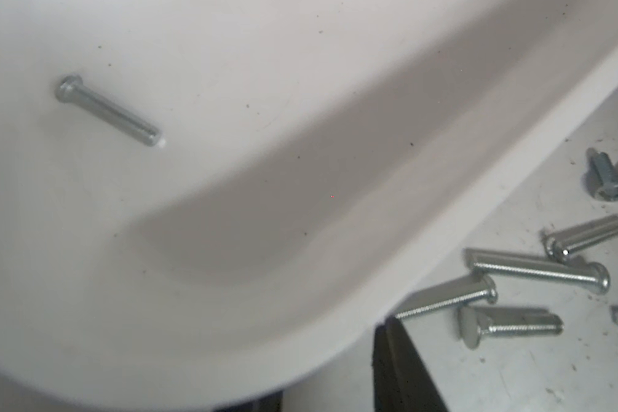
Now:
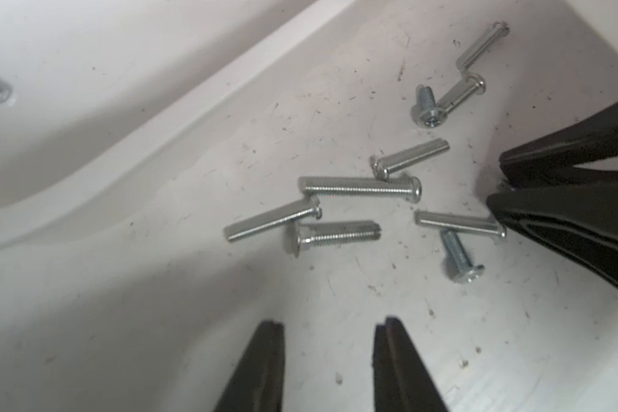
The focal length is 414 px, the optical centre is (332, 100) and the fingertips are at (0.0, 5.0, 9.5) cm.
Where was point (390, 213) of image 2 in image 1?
[565, 301]
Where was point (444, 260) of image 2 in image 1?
out of view
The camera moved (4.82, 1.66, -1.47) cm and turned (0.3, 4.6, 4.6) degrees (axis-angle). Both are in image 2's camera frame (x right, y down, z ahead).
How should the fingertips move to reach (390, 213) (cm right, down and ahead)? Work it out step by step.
Same point in image 1: (565, 301)
Lens distortion: small
Corrected for the turn = (565, 301) rotated by (-0.3, -4.6, -4.6) degrees = (538, 278)
Shift in x = 538 - 390 = 148 px
Pixels from centre = 538 - 332 = 206 px
Depth = (focal length × move right - pixels from centre × move ahead) / shift = (414 × 4.82 - 206 × (-1.47)) / 148 = (1995.48 - (-302.82)) / 148 = 2298.3 / 148 = 15.5 cm
Right of the camera ≈ 2.2 cm
Down from the camera ≈ 4.0 cm
From the fingertips = (right, down, depth) - fingertips = (2.2, 4.0, 15.5) - (0.0, 5.0, 9.5) = (2.2, -1.0, 6.0) cm
Between the fingers? no
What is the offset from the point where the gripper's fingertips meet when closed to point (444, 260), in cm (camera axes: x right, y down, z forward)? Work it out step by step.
Same point in image 1: out of view, so can't triangulate
Depth by eye ≈ 15.1 cm
Right of the camera ≈ 4.1 cm
Down from the camera ≈ 5.5 cm
From the fingertips = (right, down, depth) - fingertips = (4.1, 5.5, 15.1) - (0.0, 5.0, 9.5) = (4.1, 0.5, 5.6) cm
Between the fingers? no
